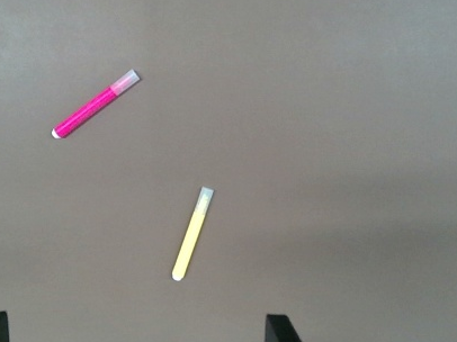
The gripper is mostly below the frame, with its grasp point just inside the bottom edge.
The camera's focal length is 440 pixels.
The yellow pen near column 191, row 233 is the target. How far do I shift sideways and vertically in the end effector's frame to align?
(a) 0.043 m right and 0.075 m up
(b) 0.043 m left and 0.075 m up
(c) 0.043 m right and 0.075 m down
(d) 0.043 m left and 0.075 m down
c
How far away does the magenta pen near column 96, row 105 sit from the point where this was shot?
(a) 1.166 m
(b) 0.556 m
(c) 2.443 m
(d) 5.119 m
b
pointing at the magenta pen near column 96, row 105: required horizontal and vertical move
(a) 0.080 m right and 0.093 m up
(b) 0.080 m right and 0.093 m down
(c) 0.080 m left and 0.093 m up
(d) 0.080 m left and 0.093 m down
c
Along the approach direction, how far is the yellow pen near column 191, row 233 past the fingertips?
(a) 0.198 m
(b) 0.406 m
b
